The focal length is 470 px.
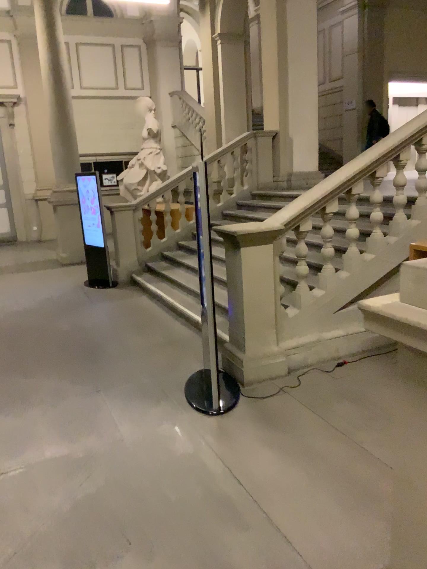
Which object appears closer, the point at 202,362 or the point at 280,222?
the point at 280,222

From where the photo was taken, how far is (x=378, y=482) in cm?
262

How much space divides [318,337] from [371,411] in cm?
100

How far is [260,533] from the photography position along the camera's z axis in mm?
2322

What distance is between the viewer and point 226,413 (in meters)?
3.47

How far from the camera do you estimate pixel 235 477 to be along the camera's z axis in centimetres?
274

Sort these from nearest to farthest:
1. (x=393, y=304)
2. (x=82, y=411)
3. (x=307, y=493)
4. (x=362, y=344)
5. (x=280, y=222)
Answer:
1. (x=393, y=304)
2. (x=307, y=493)
3. (x=82, y=411)
4. (x=280, y=222)
5. (x=362, y=344)

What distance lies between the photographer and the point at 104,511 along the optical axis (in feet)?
8.28

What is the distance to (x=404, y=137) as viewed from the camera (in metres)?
4.35

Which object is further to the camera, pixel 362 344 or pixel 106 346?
pixel 106 346

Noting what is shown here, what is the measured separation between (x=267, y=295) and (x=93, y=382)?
167 centimetres

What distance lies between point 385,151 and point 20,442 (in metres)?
3.80

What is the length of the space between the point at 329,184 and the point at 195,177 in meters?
1.19

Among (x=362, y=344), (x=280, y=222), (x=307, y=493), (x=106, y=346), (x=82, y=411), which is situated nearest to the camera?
(x=307, y=493)

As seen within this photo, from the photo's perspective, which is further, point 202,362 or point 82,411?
point 202,362

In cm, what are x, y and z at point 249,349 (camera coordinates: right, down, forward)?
(30, 58, 391)

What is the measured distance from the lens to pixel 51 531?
2.40 metres

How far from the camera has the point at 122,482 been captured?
2754 millimetres

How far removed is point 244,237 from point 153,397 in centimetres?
147

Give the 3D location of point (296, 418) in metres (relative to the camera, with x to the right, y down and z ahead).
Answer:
(0.59, 0.99, 3.36)

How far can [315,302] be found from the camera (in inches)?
167

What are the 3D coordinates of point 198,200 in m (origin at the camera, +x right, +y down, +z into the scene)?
(-0.12, -0.64, 3.86)

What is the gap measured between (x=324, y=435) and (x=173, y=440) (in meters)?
1.00
